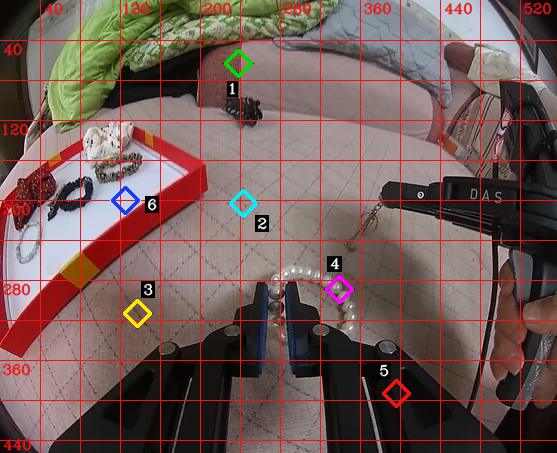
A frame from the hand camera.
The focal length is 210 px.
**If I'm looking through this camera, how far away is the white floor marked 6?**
Looking through the camera, the white floor marked 6 is about 0.173 metres away.

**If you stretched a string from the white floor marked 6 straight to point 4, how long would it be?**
The segment joining the white floor marked 6 and point 4 has a length of 0.215 metres.

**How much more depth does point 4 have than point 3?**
Behind point 3, at a greater camera distance, sits point 4, by 0.039 metres.

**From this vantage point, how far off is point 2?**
Seen from the camera, point 2 lies at a depth of 0.208 metres.

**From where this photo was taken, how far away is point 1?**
Along the camera's viewing axis, point 1 is 0.372 metres out.

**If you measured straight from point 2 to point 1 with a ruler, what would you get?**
A straight line from point 2 to point 1 would be 0.400 metres long.

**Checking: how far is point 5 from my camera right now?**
In camera coordinates, point 5 has a depth of 0.043 metres.

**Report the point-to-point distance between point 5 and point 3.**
Between point 5 and point 3, the distance is 0.155 metres.

